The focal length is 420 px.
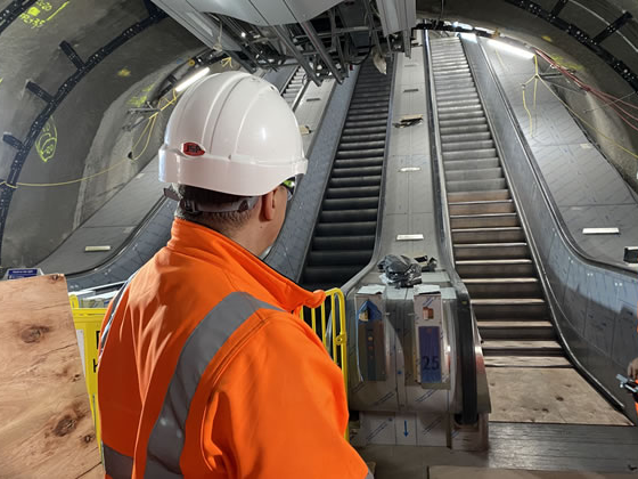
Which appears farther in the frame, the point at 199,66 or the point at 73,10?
the point at 199,66

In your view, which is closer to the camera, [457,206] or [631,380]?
[631,380]

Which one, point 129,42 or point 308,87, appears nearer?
point 129,42

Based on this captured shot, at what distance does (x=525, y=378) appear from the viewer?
14.9ft

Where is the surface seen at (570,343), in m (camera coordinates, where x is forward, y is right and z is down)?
(4.99, 2.94, 1.22)

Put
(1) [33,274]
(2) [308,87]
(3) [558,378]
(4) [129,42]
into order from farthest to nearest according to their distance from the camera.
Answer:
(2) [308,87], (4) [129,42], (3) [558,378], (1) [33,274]

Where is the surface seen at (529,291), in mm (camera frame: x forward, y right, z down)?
(5879, 2903, 716)

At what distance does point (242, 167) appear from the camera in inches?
40.5

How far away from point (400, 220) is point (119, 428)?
5913 mm

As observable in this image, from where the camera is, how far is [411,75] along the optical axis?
40.8 feet

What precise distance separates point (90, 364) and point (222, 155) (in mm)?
1614

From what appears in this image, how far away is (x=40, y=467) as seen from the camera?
118 centimetres

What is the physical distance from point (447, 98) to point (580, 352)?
8452 mm

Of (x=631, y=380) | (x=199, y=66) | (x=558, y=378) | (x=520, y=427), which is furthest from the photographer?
(x=199, y=66)

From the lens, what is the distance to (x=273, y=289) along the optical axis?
3.25 ft

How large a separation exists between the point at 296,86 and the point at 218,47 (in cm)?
739

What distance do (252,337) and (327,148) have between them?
349 inches

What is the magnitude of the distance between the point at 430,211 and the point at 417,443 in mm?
3884

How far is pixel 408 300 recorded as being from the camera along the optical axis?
143 inches

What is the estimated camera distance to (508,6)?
6.11m

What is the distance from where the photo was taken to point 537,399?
4133 millimetres

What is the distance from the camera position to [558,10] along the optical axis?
5.61m

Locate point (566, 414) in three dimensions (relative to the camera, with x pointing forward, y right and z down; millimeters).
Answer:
(3874, 2254, 1590)
